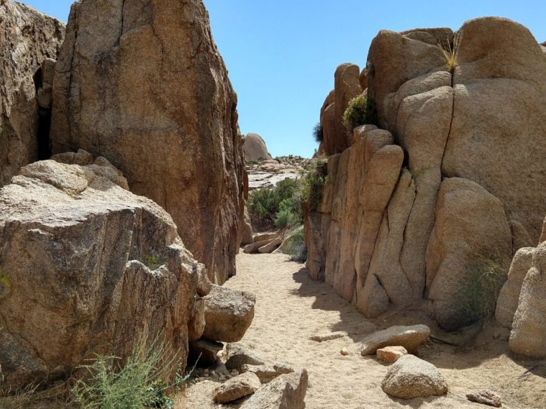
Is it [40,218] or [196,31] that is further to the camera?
[196,31]

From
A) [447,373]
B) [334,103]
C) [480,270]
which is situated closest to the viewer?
[447,373]

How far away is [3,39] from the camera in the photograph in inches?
255

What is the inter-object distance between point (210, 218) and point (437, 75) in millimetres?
4378

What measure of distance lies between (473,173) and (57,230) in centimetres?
587

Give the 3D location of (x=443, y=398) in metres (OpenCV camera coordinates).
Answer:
(1.57, 1.79, 4.98)

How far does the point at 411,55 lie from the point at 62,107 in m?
5.86

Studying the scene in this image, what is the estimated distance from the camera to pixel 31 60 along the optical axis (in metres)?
7.56

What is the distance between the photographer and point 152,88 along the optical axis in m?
8.00

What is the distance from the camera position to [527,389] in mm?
4975

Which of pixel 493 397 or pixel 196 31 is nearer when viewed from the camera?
pixel 493 397

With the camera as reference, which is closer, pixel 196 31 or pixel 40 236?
pixel 40 236

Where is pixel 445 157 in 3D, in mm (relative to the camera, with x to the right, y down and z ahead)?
(2603, -707, 8017)

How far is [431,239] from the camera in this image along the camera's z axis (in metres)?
7.59

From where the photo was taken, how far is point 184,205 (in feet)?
26.9

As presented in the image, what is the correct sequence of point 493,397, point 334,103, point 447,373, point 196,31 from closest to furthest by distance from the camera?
point 493,397, point 447,373, point 196,31, point 334,103

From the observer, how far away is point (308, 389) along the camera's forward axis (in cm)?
550

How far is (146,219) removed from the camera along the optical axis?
4.99 m

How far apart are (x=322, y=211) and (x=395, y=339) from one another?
6.18m

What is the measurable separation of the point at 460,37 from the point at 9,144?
703 cm

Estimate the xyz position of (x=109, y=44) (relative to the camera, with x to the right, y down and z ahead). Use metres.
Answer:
(-2.46, -2.40, 8.00)

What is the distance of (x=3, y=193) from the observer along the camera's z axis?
4537mm

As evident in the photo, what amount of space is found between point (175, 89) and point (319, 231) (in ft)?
18.9
